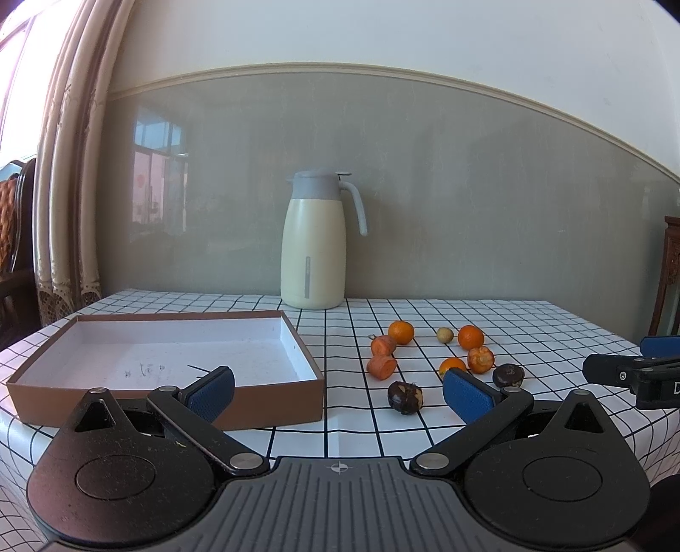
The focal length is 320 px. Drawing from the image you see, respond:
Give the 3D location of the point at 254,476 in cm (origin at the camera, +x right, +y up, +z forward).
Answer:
(-1.8, -3.9, 5.7)

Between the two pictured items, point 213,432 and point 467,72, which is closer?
point 213,432

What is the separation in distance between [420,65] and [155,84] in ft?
2.295

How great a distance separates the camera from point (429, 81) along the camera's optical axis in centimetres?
64.4

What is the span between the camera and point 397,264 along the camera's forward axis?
73.8 centimetres

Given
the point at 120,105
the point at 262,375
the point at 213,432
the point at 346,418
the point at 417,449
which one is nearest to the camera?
the point at 213,432

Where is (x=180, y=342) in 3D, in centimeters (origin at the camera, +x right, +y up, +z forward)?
(-23.2, -7.2, 41.9)

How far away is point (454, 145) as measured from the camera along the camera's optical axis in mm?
681

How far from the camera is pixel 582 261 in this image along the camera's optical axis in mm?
758

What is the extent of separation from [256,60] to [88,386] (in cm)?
77.6

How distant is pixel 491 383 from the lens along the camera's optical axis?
1.175 feet

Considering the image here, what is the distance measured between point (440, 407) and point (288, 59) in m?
0.801

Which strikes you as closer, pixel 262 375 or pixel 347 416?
pixel 347 416

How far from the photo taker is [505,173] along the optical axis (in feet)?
2.292

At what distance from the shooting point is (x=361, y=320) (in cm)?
58.3

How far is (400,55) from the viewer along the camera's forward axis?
0.629 m

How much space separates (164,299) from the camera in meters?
0.631

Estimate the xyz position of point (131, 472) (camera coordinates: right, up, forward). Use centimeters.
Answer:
(-4.3, -3.7, 4.8)

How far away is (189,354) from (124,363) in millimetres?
94

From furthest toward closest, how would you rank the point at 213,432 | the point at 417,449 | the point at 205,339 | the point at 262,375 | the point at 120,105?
1. the point at 120,105
2. the point at 205,339
3. the point at 262,375
4. the point at 417,449
5. the point at 213,432

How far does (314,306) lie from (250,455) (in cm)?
56.3

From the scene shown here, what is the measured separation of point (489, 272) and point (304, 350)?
0.599 m

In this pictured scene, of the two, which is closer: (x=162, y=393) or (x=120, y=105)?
(x=162, y=393)
